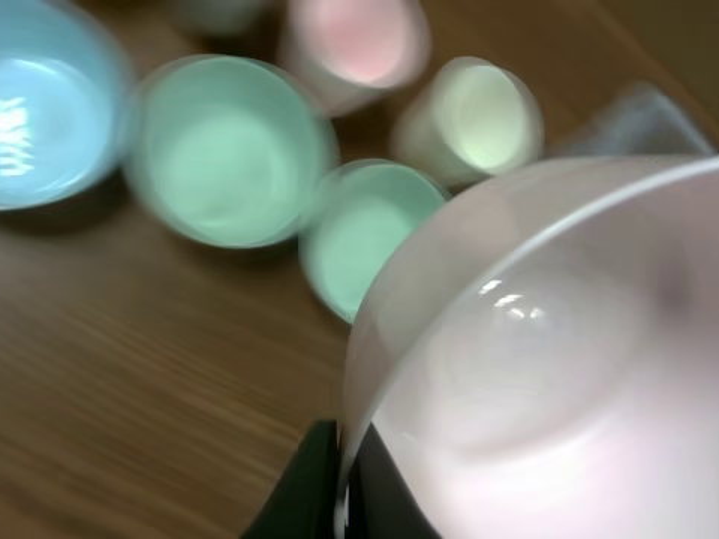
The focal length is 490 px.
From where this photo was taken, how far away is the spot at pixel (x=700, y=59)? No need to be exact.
Roughly 22 inches from the viewpoint.
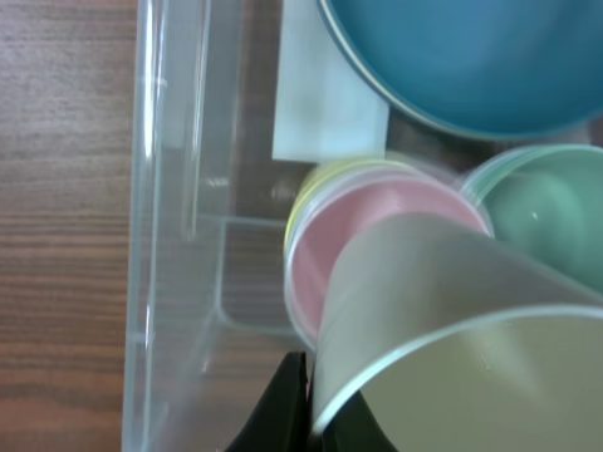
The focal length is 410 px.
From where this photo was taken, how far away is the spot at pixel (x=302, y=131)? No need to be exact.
Roughly 10 inches from the viewpoint.
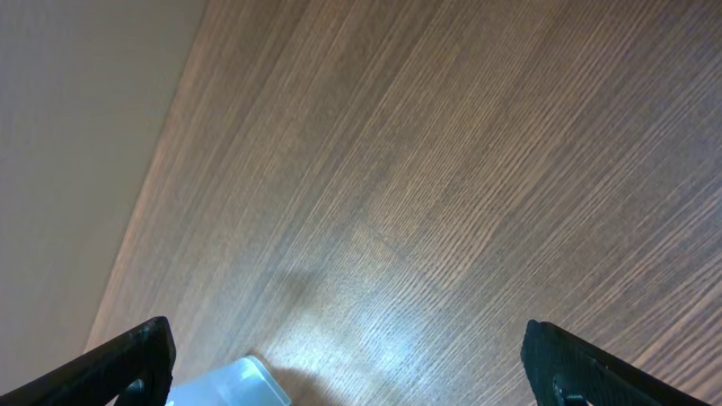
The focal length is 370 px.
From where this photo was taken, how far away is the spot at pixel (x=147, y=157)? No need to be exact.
Roughly 18 inches from the viewpoint.
